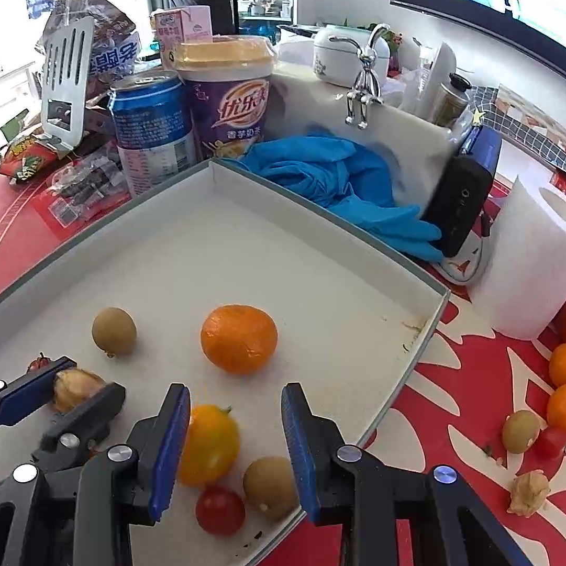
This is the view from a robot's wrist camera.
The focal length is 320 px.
Question: Guess how far the yellow-orange fruit is from the lens. Report lengths in centimetres.
Answer: 12.1

Question: What is the distance between the camera and the longan in centimetres?
Answer: 16.7

Question: farther from camera: the cherry tomato or the mandarin?
Answer: mandarin

Question: In the real world, how wide is the mandarin in centimetres?
Answer: 3.8

